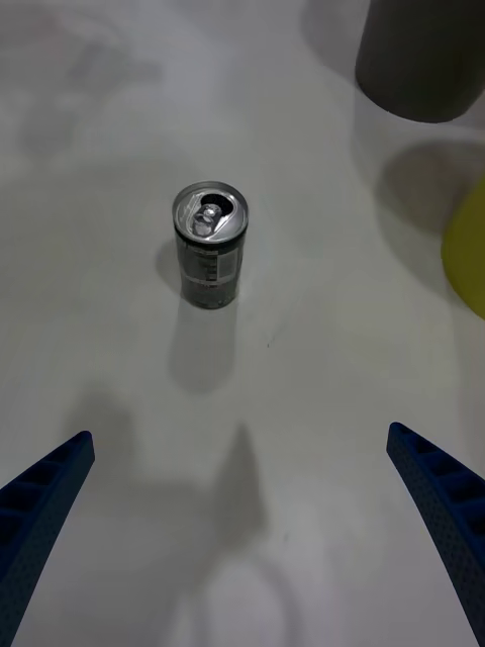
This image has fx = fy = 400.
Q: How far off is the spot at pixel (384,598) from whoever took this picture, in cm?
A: about 26.6 centimetres
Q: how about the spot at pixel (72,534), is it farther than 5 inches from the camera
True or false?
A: true
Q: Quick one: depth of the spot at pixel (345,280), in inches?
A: about 14.4 inches
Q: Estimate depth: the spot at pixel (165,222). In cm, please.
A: about 37.2 centimetres
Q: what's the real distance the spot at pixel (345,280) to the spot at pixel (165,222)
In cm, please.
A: about 17.5 centimetres
